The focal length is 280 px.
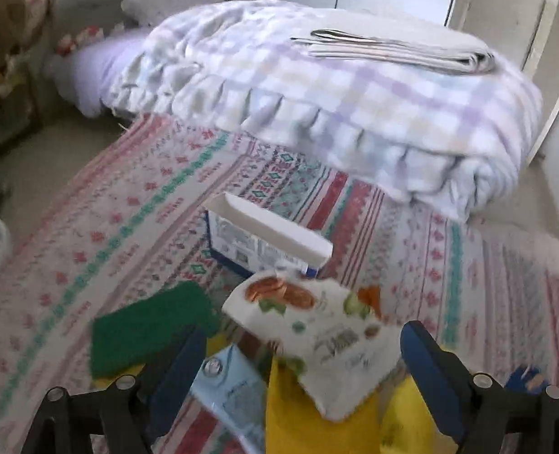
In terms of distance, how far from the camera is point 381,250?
0.25 metres

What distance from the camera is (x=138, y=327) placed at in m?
0.14

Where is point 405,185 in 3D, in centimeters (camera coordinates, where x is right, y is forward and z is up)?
(12.7, 26.2, 4.4)

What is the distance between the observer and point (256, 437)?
0.323 ft

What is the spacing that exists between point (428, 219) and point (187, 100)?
334mm

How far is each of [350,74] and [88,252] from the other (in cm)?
30.7

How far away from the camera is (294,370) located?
0.386 ft

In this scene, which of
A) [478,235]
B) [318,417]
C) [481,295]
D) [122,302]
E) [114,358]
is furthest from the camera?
[478,235]

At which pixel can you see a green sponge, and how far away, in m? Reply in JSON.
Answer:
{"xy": [143, 335], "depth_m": 0.135}

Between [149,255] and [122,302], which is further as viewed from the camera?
[149,255]

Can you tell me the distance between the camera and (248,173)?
12.27 inches

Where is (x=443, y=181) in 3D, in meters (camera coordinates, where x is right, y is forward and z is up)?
(0.155, 0.232, 0.047)

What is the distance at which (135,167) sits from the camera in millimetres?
309

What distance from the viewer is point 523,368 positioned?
0.510 ft

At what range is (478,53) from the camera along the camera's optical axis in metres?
0.17

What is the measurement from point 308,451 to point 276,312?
75 millimetres

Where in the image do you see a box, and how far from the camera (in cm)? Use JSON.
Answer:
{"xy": [257, 239], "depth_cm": 18.0}

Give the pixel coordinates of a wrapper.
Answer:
(325, 339)

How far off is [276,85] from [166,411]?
0.30 metres

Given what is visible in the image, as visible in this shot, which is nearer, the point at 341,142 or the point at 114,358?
the point at 114,358
